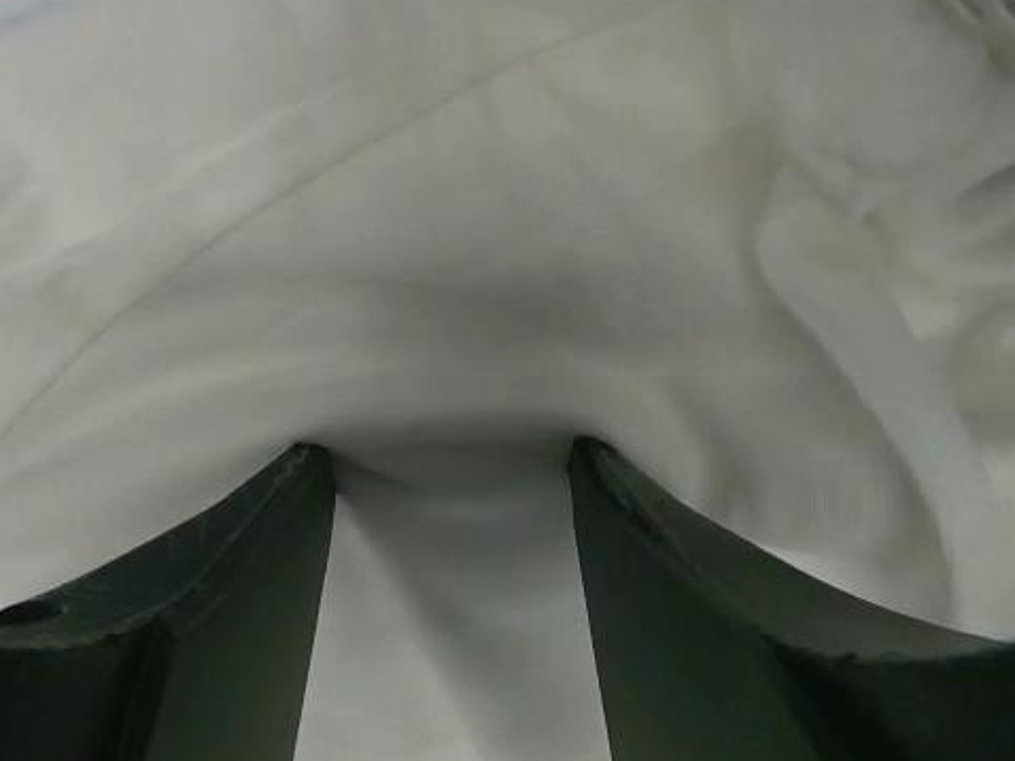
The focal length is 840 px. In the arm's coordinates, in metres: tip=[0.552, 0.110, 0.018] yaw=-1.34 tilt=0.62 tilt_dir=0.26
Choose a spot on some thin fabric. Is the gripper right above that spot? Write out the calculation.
Thin fabric: at (495, 151)
Going straight down, the gripper lands at: (446, 456)
Error right in the picture ≈ 0.007 m
Error up in the picture ≈ 0.053 m
Picture right, in the arm's axes = (cos(yaw), sin(yaw)) = (cos(-1.34), sin(-1.34)) = (0.229, -0.973)
Picture up, in the arm's axes = (-sin(yaw), cos(yaw)) = (0.973, 0.229)
Move = error right · picture right + error up · picture up = 0.007 · (0.229, -0.973) + 0.053 · (0.973, 0.229) = (0.053, 0.005) m
New position = tip + move = (0.552, 0.110) + (0.053, 0.005) = (0.605, 0.115) m
Length of the move = √(0.053² + 0.005²) = 0.053 m
Lined up (within 0.02 m)? 0.053 ≥ 0.02, so no
